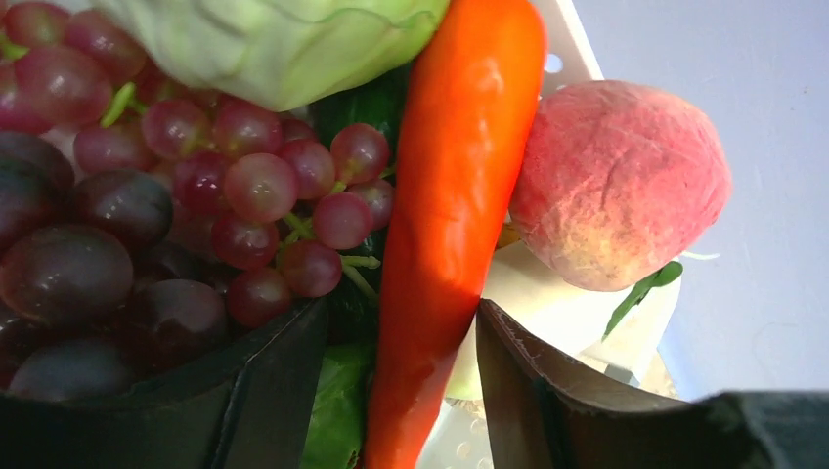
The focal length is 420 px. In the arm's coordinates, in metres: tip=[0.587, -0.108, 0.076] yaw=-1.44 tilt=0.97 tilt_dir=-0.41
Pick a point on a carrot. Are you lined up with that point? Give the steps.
Carrot: pixel (479, 63)
Going straight down, the gripper lands at: (399, 305)
Offset right in the picture ≈ -0.006 m (as if seen from straight overhead; perspective puts the point's pixel right of the landing spot)
Offset up in the picture ≈ 0.069 m
Picture right, in the arm's axes = (cos(yaw), sin(yaw)) = (cos(-1.44), sin(-1.44)) = (0.130, -0.991)
Picture up, in the arm's axes = (-sin(yaw), cos(yaw)) = (0.991, 0.130)
Move = offset right × picture right + offset up × picture up = -0.006 × (0.130, -0.991) + 0.069 × (0.991, 0.130) = (0.068, 0.015) m
Target = tip + move = (0.587, -0.108) + (0.068, 0.015) = (0.655, -0.093) m
Length of the move = √(0.068² + 0.015²) = 0.070 m
Lined up (within 0.02 m)? 0.070 ≥ 0.02, so no
